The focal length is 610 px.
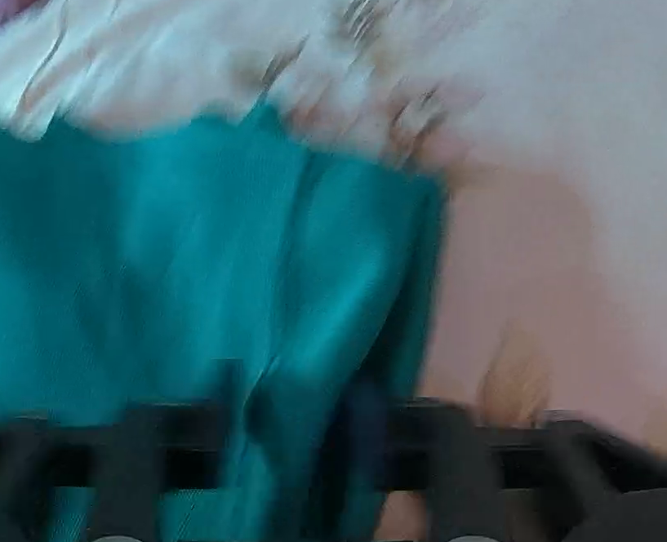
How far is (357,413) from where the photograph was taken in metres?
0.10

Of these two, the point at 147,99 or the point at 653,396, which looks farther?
the point at 147,99

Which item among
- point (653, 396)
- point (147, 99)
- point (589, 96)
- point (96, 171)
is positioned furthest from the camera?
point (147, 99)

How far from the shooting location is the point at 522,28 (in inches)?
9.33

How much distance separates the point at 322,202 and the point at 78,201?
127 millimetres

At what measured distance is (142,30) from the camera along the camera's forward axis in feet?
1.21

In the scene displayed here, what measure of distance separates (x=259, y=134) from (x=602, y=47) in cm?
14.0

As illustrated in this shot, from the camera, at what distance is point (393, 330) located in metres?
0.17

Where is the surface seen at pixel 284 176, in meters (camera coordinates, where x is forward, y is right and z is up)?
(0.185, -0.015, 0.029)

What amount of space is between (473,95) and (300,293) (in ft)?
0.39

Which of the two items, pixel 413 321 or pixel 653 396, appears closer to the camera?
pixel 653 396

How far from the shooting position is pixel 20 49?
439 millimetres

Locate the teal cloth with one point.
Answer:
(166, 253)

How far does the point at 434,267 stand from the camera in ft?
0.64

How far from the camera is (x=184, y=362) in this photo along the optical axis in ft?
0.55

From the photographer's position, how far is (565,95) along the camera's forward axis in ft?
0.69

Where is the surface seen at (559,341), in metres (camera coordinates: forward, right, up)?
(0.167, 0.065, -0.021)

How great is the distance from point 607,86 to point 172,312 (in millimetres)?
173
